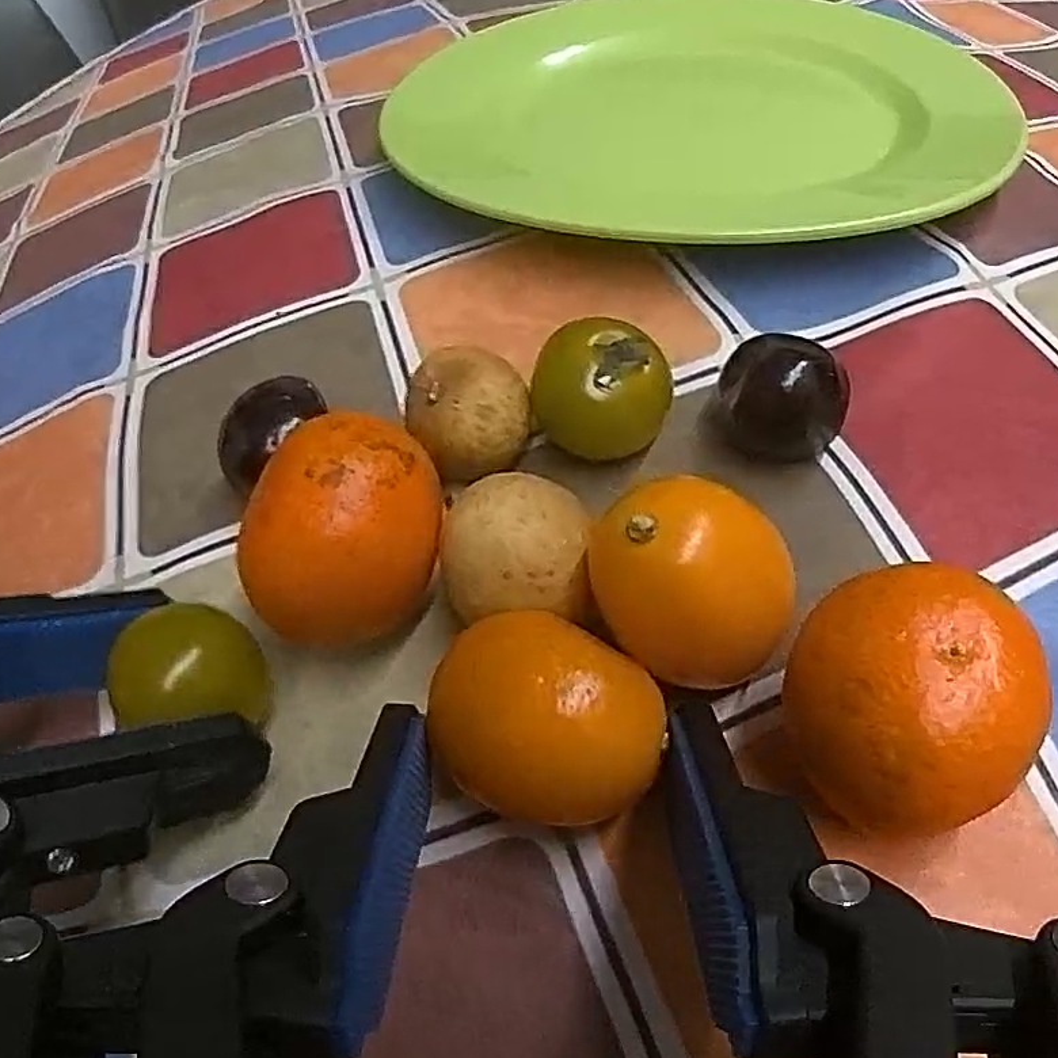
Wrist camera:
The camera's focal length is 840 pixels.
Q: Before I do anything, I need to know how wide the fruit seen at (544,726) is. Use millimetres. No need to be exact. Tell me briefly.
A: 34 millimetres wide.
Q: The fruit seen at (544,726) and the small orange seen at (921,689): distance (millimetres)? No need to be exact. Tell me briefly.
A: That's roughly 49 millimetres.
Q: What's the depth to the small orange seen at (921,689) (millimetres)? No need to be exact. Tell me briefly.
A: 97 millimetres from the camera.
